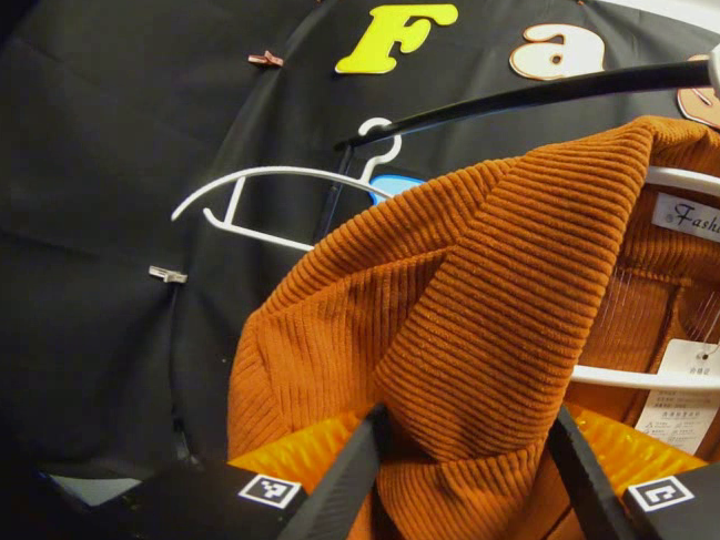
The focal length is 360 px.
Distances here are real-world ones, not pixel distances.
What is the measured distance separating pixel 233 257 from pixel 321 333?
899 mm

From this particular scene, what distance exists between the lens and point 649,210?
9.9 centimetres

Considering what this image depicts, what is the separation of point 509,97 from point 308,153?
2.343 ft

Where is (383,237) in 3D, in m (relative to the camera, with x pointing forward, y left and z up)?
(0.129, -0.008, 0.013)

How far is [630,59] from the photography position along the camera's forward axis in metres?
0.493

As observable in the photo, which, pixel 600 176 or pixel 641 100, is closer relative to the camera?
pixel 600 176

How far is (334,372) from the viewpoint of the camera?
0.136m

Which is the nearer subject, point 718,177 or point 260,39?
point 718,177

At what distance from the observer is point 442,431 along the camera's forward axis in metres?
0.100

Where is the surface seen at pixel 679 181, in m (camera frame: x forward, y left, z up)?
(0.086, -0.113, 0.036)

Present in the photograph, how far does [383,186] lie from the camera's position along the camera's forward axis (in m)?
0.735

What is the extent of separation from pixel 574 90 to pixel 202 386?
1.230 metres

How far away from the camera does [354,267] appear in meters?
0.136

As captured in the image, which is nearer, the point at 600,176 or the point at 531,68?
the point at 600,176

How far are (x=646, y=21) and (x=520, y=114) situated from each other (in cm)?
52.7

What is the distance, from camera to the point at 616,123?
1.699 feet

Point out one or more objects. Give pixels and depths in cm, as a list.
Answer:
- black rail [650, 75]: 11.3 cm
- orange corduroy jacket [473, 305]: 9.9 cm

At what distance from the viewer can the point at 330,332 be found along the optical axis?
13.7 centimetres
